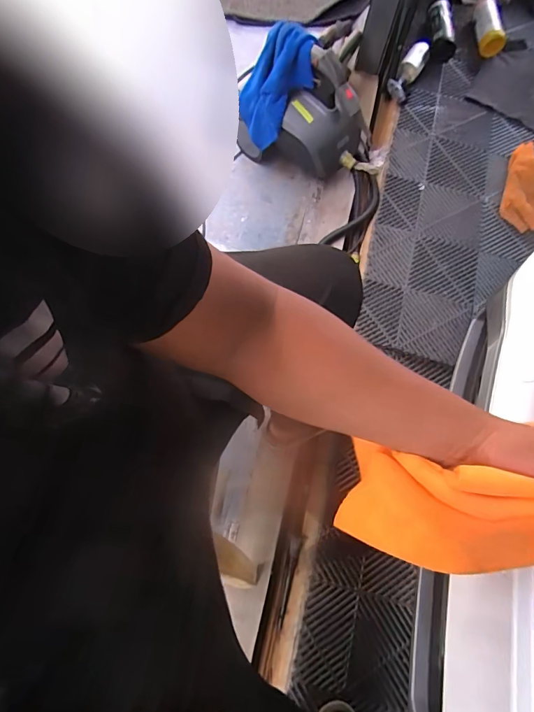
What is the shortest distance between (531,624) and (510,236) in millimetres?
1138

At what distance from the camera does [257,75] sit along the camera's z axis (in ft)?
3.594

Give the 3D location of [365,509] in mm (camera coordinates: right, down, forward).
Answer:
(113, 177, 458)

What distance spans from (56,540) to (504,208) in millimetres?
1445

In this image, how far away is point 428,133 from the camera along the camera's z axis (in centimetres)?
135.6

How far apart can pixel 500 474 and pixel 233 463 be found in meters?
0.754

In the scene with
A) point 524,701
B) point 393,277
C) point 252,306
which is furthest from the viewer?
point 393,277

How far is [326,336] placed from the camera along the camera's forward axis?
353mm

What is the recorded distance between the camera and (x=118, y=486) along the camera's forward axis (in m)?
0.426

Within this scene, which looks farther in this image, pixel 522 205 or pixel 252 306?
pixel 522 205

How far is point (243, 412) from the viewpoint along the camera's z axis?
533mm

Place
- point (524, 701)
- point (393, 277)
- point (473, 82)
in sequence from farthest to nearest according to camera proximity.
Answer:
point (473, 82) > point (393, 277) > point (524, 701)

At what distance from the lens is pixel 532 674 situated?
41.6 cm

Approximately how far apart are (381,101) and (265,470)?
51.82 inches

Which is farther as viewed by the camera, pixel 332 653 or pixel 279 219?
pixel 279 219

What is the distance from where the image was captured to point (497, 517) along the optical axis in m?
0.333

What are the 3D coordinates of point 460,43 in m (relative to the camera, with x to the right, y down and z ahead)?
(0.709, -1.143, 1.452)

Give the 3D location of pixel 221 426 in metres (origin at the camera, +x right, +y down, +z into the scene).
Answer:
(-0.058, 0.090, 0.502)

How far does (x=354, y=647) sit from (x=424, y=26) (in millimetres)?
1922

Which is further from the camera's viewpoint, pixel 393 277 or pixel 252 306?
pixel 393 277

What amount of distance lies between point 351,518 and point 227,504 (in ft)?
1.873

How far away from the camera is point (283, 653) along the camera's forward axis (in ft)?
2.978

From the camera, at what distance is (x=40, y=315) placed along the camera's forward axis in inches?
7.31
